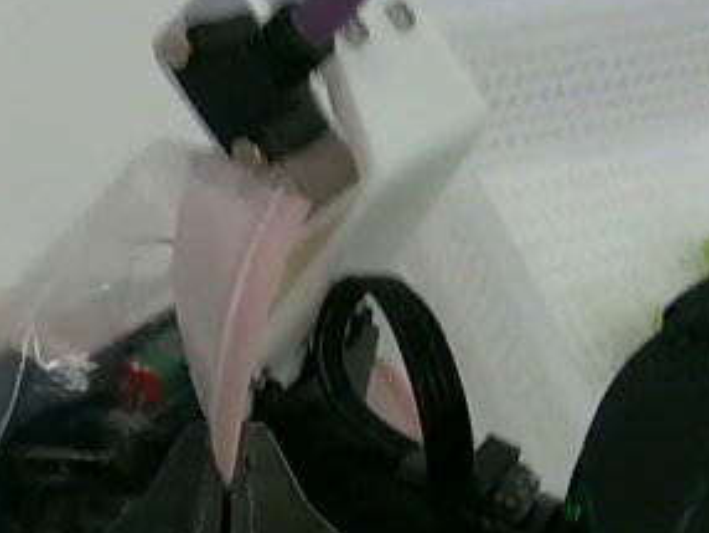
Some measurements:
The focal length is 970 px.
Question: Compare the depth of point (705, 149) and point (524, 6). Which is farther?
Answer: point (705, 149)

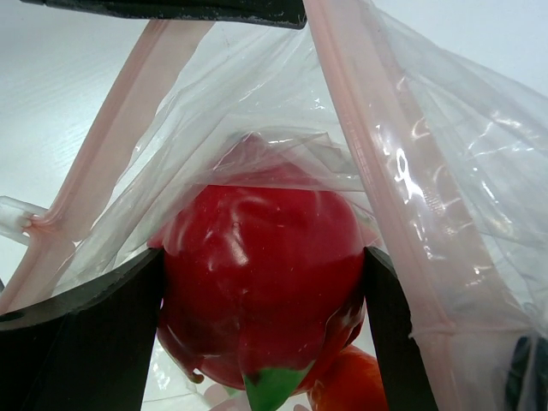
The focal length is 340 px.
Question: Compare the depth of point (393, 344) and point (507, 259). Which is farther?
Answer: point (507, 259)

